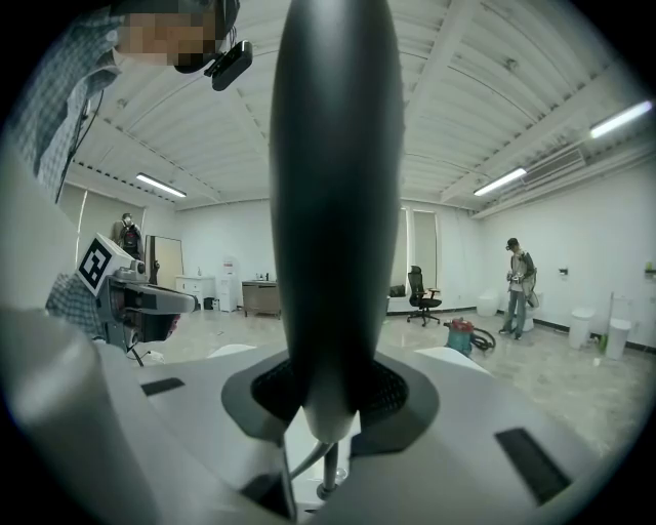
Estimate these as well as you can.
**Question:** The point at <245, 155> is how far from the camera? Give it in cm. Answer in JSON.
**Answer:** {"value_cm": 225.3}

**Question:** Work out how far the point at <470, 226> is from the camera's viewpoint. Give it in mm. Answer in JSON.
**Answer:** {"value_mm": 3483}

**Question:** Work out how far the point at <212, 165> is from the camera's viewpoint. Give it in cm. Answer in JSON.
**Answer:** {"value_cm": 234.9}

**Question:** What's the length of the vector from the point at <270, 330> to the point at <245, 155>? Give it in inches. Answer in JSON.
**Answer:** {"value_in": 126.1}

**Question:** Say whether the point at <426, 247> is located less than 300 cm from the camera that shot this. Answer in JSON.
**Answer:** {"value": false}

